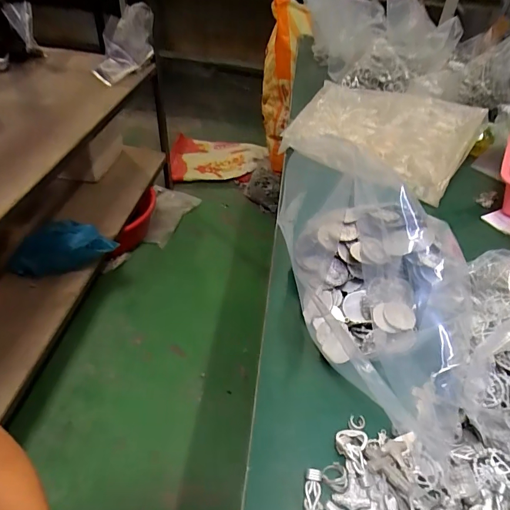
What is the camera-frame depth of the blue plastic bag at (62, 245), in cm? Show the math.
Opposite edges: (7, 265), (118, 243)
True span parallel to the image plane ≈ 32.7 cm
Span in pixels = sqrt((118 - 7)^2 + (265 - 243)^2) = 113 px
Focal length ≈ 400 px
Distance from the camera = focal length * true span / span in pixels = 400 * 32.7 / 113 = 115.8 cm
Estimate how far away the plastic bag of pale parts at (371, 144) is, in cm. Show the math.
Opposite edges: (307, 103), (464, 161)
True span parallel to the image plane ≈ 33.2 cm
Span in pixels = sqrt((464 - 307)^2 + (161 - 103)^2) = 167 px
Distance from the camera = focal length * true span / span in pixels = 400 * 33.2 / 167 = 79.5 cm
